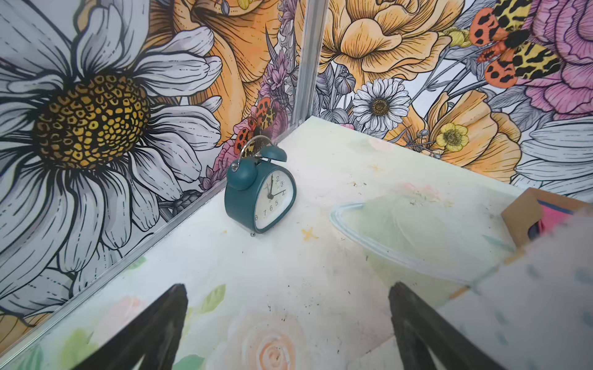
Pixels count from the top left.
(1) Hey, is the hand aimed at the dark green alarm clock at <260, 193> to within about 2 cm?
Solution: nope
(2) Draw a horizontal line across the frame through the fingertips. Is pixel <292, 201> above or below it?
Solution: above
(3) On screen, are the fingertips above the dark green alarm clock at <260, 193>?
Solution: nope
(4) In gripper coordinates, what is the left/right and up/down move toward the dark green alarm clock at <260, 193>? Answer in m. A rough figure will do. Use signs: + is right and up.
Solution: (-0.03, -0.04)
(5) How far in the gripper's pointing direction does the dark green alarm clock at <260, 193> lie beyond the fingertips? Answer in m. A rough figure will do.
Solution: 0.15
